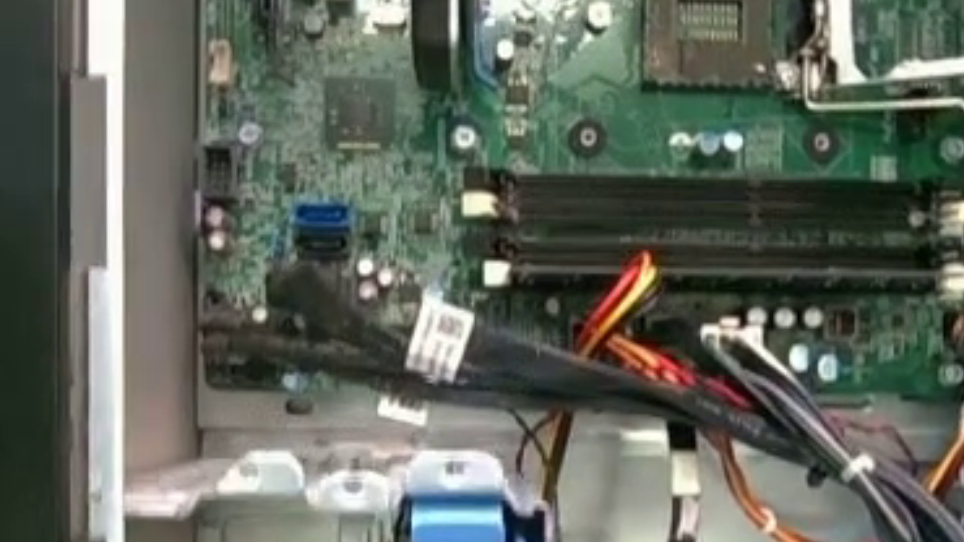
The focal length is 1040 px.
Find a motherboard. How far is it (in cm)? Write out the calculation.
Pixel: (522, 6)
Endpoints: (204, 84), (962, 84)
Size in pixels = 962 − 204 = 758 px
Physical size ≈ 23.4 cm
Distance from the camera = focal length × physical size ÷ size in pixels = 1040 × 23.4 ÷ 758 = 32.1 cm
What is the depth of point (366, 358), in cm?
26.3
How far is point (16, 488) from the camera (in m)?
0.16
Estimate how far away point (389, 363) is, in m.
0.26
